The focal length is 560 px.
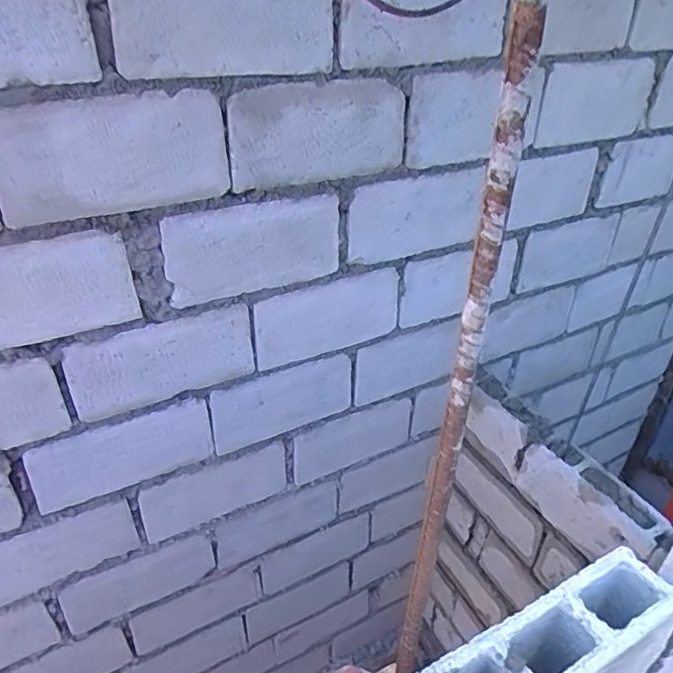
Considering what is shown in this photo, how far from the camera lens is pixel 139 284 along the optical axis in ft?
3.713

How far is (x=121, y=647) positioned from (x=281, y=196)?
1368 mm

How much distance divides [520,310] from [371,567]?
108.7cm

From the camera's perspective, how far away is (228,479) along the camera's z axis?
4.906 ft

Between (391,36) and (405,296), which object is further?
(405,296)

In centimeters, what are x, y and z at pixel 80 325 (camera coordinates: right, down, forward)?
(-50.6, -2.2, 111.2)

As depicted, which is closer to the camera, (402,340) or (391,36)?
(391,36)

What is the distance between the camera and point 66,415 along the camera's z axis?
119.2 cm

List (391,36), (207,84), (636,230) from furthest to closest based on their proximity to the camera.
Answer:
(636,230)
(391,36)
(207,84)

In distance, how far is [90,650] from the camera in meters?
1.557

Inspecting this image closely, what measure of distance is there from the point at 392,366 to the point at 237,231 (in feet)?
2.093

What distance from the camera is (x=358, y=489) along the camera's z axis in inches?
70.92

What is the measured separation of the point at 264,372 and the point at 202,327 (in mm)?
208

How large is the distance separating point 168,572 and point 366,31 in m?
1.430

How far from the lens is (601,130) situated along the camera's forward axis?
1561 millimetres

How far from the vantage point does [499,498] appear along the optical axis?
1.760 metres

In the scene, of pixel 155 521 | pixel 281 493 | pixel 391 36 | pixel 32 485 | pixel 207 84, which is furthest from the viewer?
pixel 281 493

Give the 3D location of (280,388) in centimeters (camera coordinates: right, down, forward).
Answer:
(-14.3, 13.4, 142.6)

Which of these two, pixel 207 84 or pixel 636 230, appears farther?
pixel 636 230

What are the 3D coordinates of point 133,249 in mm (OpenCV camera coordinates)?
(-397, -170, 1100)

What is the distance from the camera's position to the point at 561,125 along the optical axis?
147.1 cm

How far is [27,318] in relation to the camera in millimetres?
1069

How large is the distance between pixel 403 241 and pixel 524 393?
0.927 m
